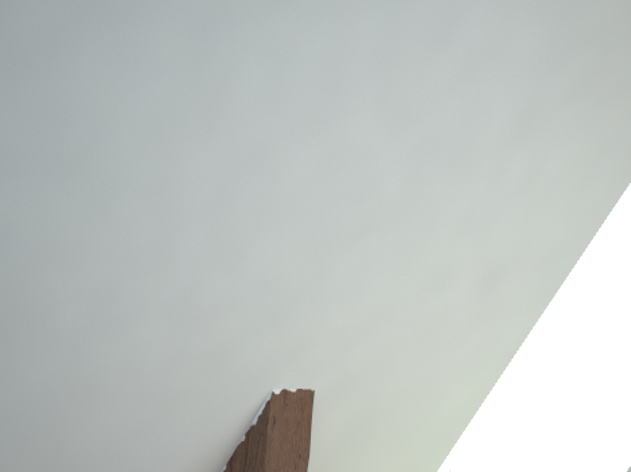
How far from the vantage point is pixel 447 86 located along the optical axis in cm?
253

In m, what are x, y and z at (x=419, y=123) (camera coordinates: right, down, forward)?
(0.22, -0.24, 2.54)

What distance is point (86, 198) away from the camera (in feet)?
6.86

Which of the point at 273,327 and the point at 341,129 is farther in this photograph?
the point at 273,327

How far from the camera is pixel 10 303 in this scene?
212cm

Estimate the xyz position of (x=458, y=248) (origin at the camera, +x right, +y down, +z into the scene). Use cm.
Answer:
(35, 3, 292)

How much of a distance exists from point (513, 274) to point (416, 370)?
1.20ft

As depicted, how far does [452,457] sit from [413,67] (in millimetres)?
3002

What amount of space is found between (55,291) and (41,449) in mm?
397

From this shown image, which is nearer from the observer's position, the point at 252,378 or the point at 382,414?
the point at 252,378

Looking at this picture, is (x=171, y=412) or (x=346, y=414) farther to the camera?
(x=346, y=414)

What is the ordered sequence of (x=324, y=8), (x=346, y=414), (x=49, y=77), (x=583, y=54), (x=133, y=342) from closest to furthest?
(x=49, y=77)
(x=324, y=8)
(x=133, y=342)
(x=583, y=54)
(x=346, y=414)

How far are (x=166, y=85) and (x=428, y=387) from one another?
1.47m

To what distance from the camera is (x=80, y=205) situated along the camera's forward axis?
82.3 inches

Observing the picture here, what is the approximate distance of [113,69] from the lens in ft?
6.46

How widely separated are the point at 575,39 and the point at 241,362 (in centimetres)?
106

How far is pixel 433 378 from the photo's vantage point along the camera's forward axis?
10.6 feet

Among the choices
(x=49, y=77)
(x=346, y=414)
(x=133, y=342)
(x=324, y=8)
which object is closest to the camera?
(x=49, y=77)

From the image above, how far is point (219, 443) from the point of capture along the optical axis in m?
2.76

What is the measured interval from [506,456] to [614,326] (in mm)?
746

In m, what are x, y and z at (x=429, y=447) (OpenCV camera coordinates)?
(0.33, 0.62, 3.45)

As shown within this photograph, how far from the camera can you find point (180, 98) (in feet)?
6.87

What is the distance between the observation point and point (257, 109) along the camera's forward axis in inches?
87.5
